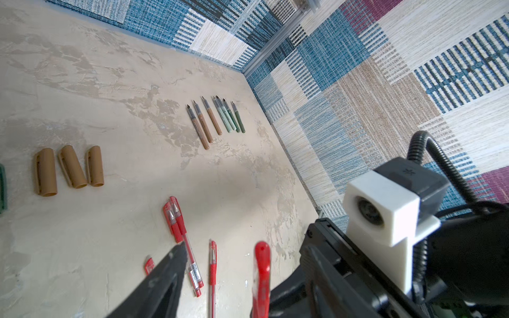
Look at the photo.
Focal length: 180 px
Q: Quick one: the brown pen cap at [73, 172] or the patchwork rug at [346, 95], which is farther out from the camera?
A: the patchwork rug
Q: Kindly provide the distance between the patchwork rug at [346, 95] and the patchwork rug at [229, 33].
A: 50.3 centimeters
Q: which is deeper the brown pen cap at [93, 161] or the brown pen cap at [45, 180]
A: the brown pen cap at [93, 161]
